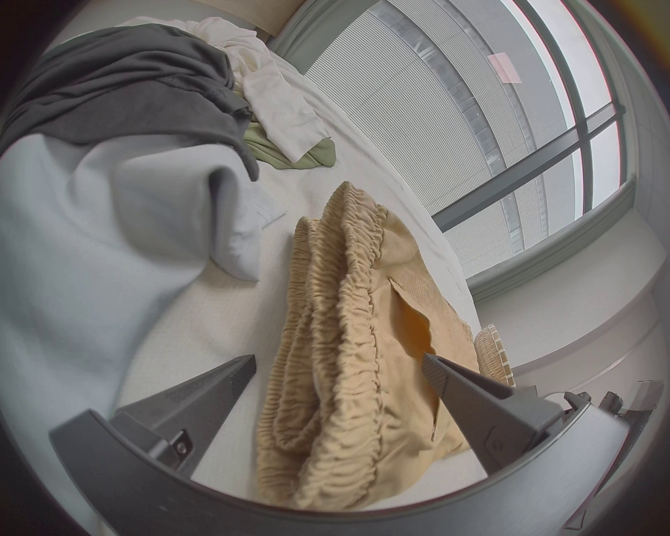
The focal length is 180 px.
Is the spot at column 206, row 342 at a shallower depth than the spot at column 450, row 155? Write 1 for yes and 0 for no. 1
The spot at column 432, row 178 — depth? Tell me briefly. Its depth is about 108.0 cm.
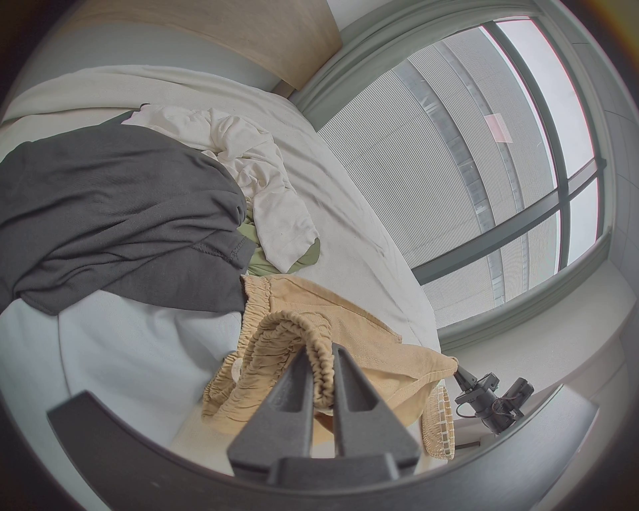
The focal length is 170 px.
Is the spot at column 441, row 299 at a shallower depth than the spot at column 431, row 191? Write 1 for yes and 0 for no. 0
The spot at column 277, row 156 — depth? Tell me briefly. Its depth is about 26.9 cm.
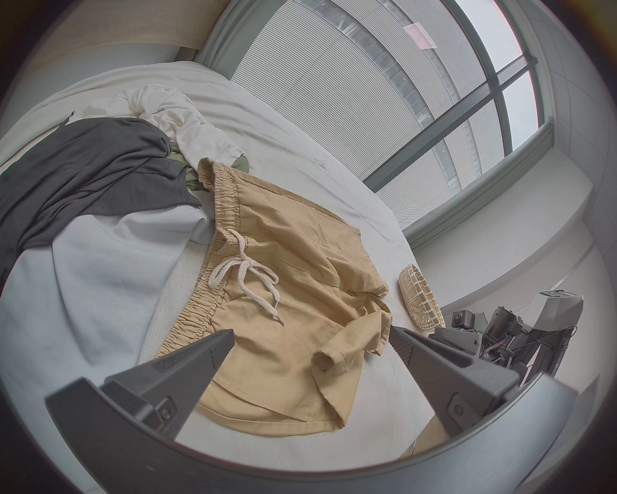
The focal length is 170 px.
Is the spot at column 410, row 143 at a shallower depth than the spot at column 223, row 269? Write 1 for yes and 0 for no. 0
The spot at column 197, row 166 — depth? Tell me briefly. Its depth is about 20.8 cm.
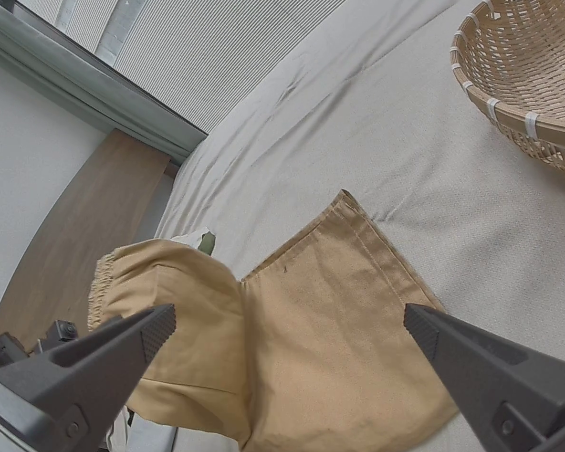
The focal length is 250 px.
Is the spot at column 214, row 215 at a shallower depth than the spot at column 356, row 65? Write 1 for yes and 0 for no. 0
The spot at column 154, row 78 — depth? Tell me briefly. Its depth is about 110.4 cm.
